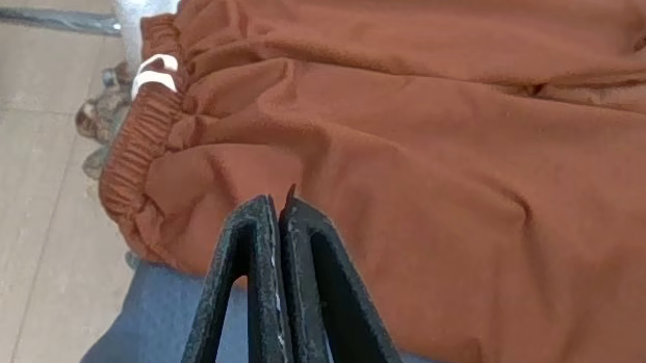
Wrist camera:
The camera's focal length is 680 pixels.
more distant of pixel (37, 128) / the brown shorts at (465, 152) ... pixel (37, 128)
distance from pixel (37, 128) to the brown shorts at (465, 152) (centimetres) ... 98
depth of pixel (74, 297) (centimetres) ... 104
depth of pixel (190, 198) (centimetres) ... 48
